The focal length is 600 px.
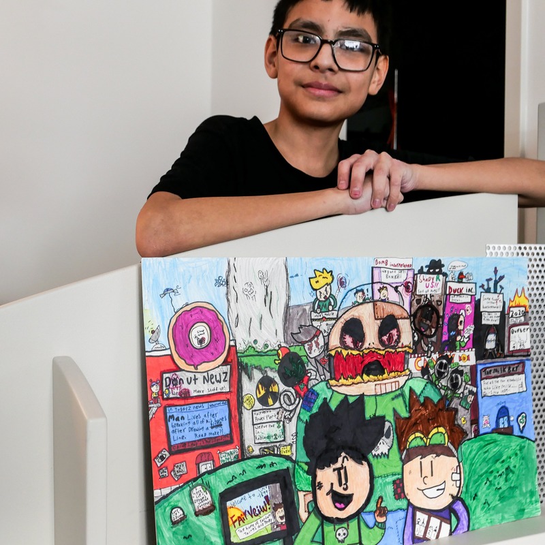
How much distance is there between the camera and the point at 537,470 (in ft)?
2.36

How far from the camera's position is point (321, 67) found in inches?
34.9

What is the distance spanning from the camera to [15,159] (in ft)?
6.48

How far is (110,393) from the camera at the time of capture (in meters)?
0.53

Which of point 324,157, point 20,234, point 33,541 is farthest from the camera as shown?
point 20,234

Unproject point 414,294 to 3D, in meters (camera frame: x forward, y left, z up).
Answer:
(0.65, -0.15, -0.02)

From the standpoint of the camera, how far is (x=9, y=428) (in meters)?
0.52

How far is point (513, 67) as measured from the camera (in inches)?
42.6

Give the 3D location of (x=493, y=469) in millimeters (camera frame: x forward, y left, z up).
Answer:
(659, -241, -215)

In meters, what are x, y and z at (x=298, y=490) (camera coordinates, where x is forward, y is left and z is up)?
(0.56, -0.02, -0.20)

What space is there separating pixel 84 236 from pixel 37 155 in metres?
0.31

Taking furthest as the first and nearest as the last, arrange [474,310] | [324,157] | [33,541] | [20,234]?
1. [20,234]
2. [324,157]
3. [474,310]
4. [33,541]

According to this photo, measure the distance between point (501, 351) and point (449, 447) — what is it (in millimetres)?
132

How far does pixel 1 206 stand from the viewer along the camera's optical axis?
1.98m

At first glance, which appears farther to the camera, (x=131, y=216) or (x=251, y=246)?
(x=131, y=216)

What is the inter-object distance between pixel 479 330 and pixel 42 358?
462mm

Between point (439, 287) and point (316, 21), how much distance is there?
0.47 meters

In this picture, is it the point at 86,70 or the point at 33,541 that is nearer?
the point at 33,541

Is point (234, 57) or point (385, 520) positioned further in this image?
point (234, 57)

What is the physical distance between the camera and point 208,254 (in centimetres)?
57

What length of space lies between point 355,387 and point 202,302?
18 centimetres

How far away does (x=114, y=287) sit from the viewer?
535 millimetres

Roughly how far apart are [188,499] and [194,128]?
1920 mm
